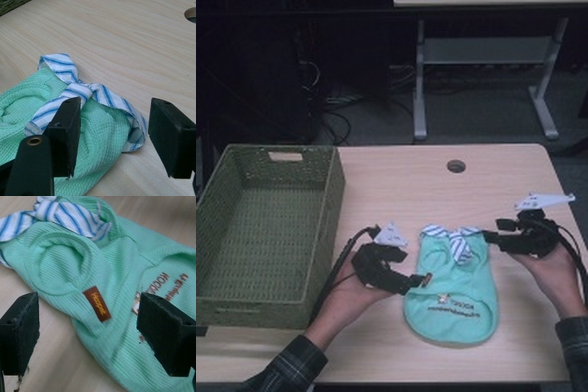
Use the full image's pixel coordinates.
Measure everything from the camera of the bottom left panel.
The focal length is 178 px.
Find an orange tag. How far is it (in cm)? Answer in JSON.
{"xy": [96, 303], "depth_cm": 15.0}
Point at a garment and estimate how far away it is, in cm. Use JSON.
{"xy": [128, 265], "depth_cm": 17.6}
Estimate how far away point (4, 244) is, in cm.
17.4
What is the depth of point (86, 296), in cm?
15.3
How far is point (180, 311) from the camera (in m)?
0.08
